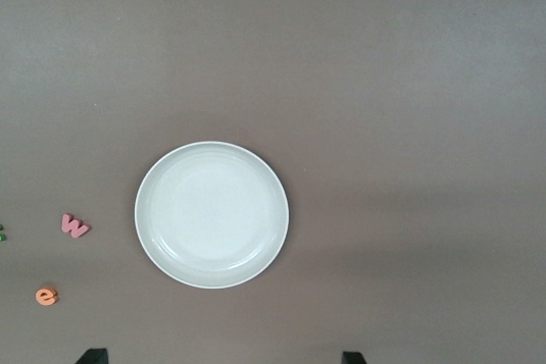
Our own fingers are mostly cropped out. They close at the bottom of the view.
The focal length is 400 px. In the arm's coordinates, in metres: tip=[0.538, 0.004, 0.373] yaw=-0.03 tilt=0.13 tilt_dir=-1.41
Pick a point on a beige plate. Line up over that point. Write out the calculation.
Beige plate: pixel (212, 212)
Spot straight below the gripper: (236, 194)
Error right in the image ≈ -0.032 m
Error up in the image ≈ -0.024 m
Image right, in the arm's axes = (cos(yaw), sin(yaw)) = (cos(-0.03), sin(-0.03)) = (1.000, -0.030)
Image up, in the arm's axes = (-sin(yaw), cos(yaw)) = (0.030, 1.000)
Move = error right × image right + error up × image up = -0.032 × (1.000, -0.030) + (-0.024) × (0.030, 1.000) = (-0.033, -0.023) m
Target = tip + move = (0.538, 0.004) + (-0.033, -0.023) = (0.505, -0.019) m
Length of the move = √((-0.033)² + (-0.023)²) = 0.040 m
Lined up before the move (within 0.02 m)? 0.040 ≥ 0.02, so no
